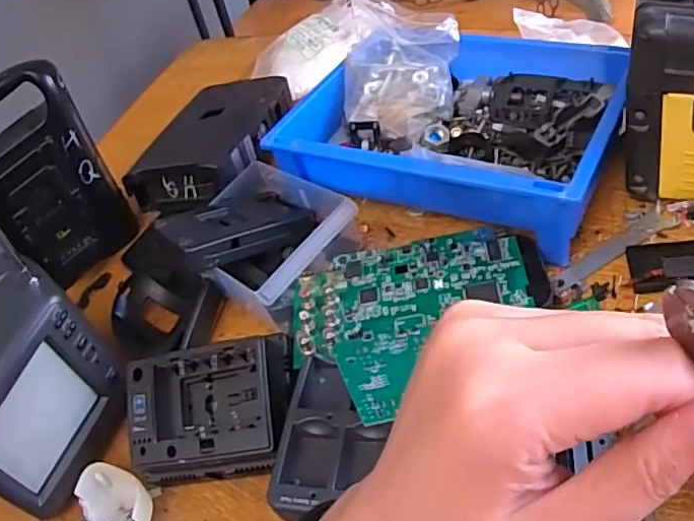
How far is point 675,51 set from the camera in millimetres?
377

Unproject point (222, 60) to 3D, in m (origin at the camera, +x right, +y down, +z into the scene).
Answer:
(-0.208, -0.289, 0.913)

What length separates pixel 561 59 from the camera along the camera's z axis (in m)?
0.552

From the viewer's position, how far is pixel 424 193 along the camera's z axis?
19.83 inches

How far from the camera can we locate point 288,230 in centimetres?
54.3

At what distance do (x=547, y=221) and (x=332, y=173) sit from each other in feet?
0.657

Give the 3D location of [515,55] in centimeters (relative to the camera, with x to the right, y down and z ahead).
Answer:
(15.5, -20.1, 57.5)

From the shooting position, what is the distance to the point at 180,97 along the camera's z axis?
34.20 inches

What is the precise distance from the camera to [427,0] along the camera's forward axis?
104.3cm

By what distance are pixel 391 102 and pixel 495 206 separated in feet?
0.558

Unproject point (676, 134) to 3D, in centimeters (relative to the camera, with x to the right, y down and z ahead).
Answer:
(24.6, -9.9, 42.1)

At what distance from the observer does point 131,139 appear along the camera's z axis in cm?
80.9

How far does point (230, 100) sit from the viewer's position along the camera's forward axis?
682mm

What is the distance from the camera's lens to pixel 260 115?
66.9 centimetres
